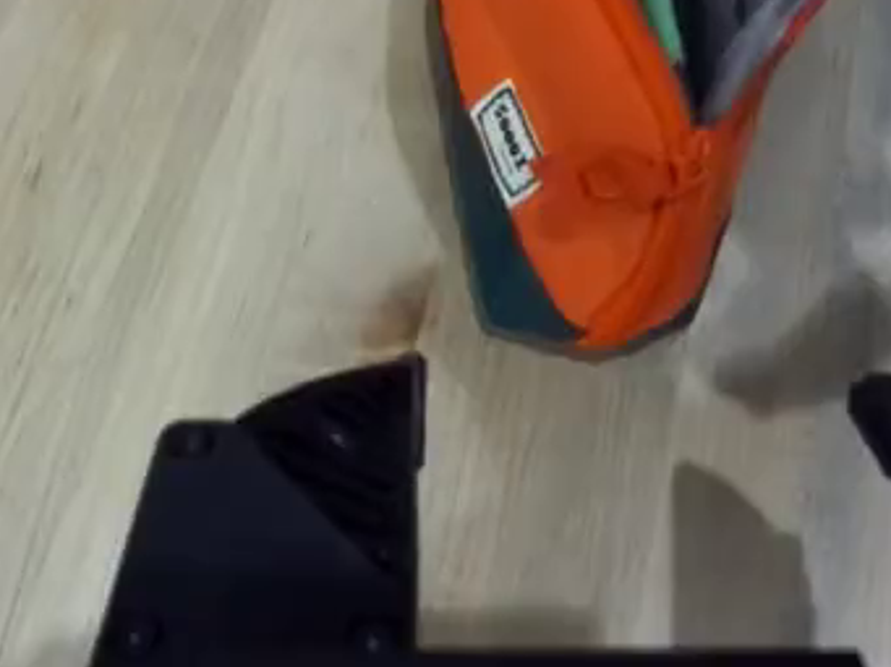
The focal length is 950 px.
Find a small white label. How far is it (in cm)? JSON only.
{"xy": [500, 116], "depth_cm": 30.7}
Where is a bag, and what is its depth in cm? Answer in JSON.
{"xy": [599, 134], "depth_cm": 27.2}
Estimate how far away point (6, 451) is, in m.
0.307
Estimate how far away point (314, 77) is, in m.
0.362
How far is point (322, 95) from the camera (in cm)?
36.0
